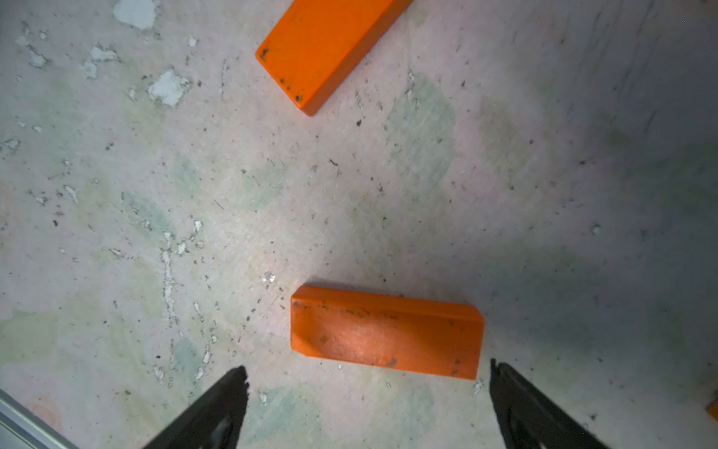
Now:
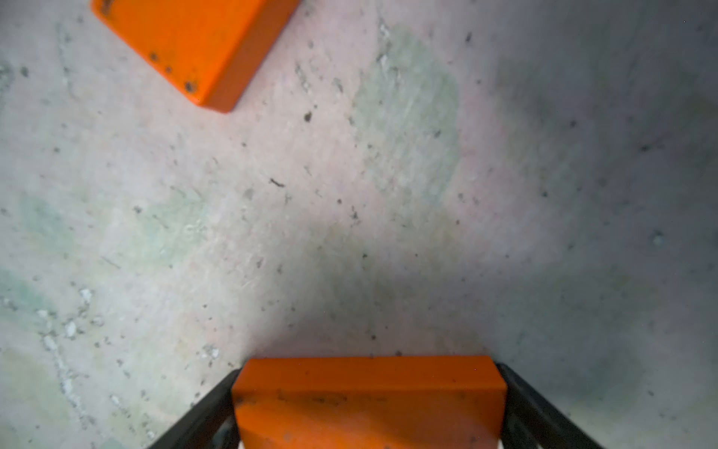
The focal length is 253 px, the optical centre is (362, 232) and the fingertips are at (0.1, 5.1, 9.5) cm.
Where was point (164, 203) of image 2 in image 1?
[261, 169]
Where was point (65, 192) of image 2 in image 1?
[203, 155]
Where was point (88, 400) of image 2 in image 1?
[178, 304]
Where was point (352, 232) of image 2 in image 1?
[378, 201]
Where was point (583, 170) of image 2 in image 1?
[538, 173]
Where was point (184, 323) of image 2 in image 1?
[256, 253]
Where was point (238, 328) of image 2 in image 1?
[291, 261]
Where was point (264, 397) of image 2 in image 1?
[313, 304]
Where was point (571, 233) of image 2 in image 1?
[531, 217]
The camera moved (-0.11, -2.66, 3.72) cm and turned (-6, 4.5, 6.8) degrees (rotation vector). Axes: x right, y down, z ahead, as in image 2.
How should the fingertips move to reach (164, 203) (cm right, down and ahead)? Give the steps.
Match in image 1: (261, 169)
Lens distortion: small
Without the rotation = (261, 169) rotated by (6, -4.5, -6.8) degrees = (225, 152)
Shift in x = 225 − 164 = 61 px
Pixels from centre = 225 − 362 = -137 px
Depth = (focal length × move right − pixels from centre × move ahead) / shift = (253 × (-0.11) − (-137) × 3.72) / 61 = (-27.83 − (-509.64)) / 61 = 481.81 / 61 = 7.9 cm
Right of the camera = (x − centre x) × depth / focal length = (164 − 362) × 7.9 / 253 = -6.2 cm
Down from the camera = (y − centre y) × depth / focal length = (203 − 232) × 7.9 / 253 = -0.9 cm
From the fingertips = (right, down, depth) − fingertips = (-6.2, -0.9, 7.9) − (0.1, 5.1, 9.5) = (-6.3, -6.0, -1.6) cm
Between the fingers? no
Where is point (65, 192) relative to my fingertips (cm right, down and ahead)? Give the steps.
Match in image 1: (203, 155)
Lens distortion: small
Without the rotation = (203, 155) rotated by (6, -4.5, -6.8) degrees = (157, 142)
Shift in x = 157 − 65 = 92 px
Pixels from centre = 157 − 362 = -205 px
Depth = (focal length × move right − pixels from centre × move ahead) / shift = (253 × (-0.11) − (-205) × 3.72) / 92 = (-27.83 − (-762.6)) / 92 = 734.77 / 92 = 8.0 cm
Right of the camera = (x − centre x) × depth / focal length = (65 − 362) × 8.0 / 253 = -9.4 cm
Down from the camera = (y − centre y) × depth / focal length = (192 − 232) × 8.0 / 253 = -1.3 cm
From the fingertips = (right, down, depth) − fingertips = (-9.4, -1.3, 8.0) − (0.1, 5.1, 9.5) = (-9.5, -6.4, -1.5) cm
Between the fingers? no
